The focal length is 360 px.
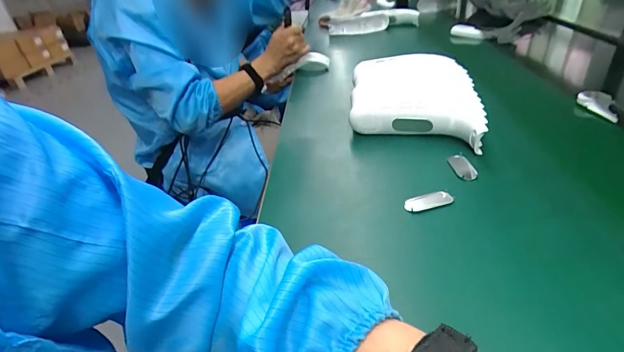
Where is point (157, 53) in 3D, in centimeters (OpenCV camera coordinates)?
(-29.7, -23.5, 68.2)

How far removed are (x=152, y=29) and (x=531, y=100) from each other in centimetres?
116.0

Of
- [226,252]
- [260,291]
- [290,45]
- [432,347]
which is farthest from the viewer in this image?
[290,45]

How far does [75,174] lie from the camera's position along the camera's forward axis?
21.1 cm

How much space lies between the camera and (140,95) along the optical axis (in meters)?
0.78

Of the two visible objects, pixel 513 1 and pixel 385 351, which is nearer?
pixel 385 351

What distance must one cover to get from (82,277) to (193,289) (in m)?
0.06

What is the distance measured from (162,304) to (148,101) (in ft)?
2.14

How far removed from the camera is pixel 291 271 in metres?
0.22

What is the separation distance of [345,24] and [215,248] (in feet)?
3.31

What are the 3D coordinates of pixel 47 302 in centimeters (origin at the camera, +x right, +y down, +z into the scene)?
(-14.8, 7.1, 19.9)

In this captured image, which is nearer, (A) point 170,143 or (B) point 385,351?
(B) point 385,351

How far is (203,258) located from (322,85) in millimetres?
653

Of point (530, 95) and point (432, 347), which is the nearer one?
point (432, 347)

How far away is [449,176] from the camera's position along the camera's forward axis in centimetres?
46.0

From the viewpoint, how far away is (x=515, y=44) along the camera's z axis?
102.0cm

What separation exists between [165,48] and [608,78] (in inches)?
76.01

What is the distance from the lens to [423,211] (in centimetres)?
41.1

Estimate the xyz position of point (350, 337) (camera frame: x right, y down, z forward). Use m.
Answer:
(0.021, 0.090, 0.198)

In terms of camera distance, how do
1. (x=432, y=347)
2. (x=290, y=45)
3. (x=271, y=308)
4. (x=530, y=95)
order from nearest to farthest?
(x=432, y=347)
(x=271, y=308)
(x=290, y=45)
(x=530, y=95)

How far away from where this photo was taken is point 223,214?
287 mm

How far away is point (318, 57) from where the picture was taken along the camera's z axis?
35.73 inches

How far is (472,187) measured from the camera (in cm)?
44.1
